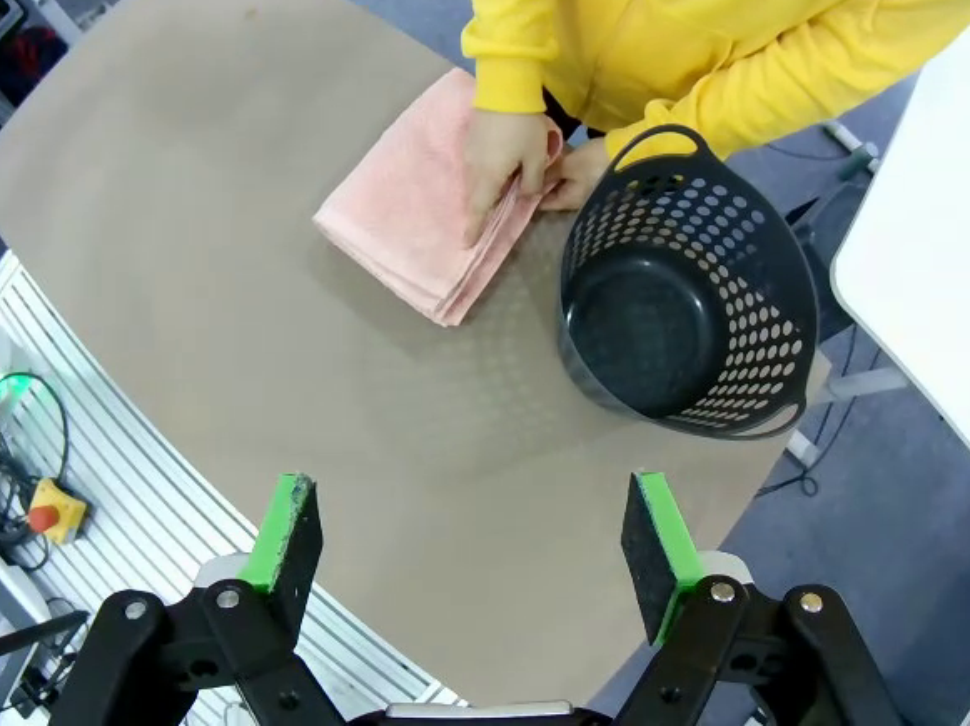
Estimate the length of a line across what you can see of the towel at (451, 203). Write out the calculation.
True size ≈ 19.7 cm
Edge pixels: (379, 140), (508, 252)
Size in pixels = √((508 − 379)² + (252 − 140)²) = 171 px
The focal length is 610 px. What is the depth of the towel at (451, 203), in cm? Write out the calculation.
Depth = focal length × true size ÷ size in pixels = 610 × 19.7 ÷ 171 = 70.3 cm
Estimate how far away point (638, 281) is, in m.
0.692
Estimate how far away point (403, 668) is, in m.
0.751
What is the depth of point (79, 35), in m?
1.540
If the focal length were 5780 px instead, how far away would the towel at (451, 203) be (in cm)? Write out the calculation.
Depth = focal length × true size ÷ size in pixels = 5780 × 19.7 ÷ 171 = 665.9 cm
